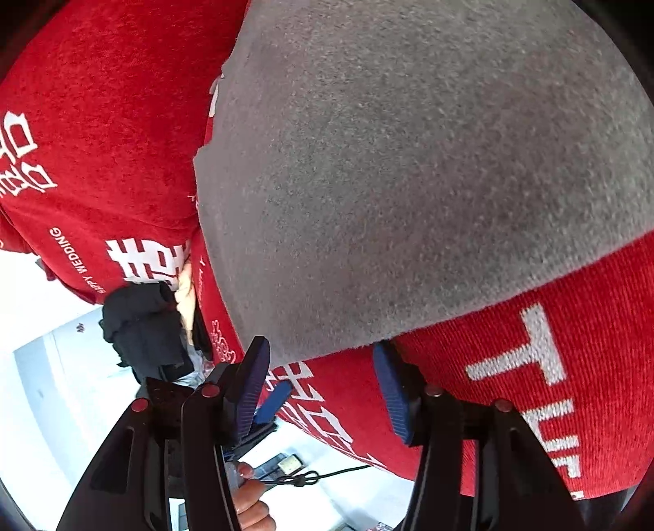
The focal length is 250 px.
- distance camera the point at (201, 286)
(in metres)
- 0.66 m
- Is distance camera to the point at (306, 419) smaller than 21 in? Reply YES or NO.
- YES
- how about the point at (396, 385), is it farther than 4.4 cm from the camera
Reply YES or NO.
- YES
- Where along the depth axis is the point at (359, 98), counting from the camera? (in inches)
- 3 in
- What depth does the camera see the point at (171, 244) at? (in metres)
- 0.55 m
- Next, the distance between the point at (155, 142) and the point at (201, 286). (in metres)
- 0.47 m
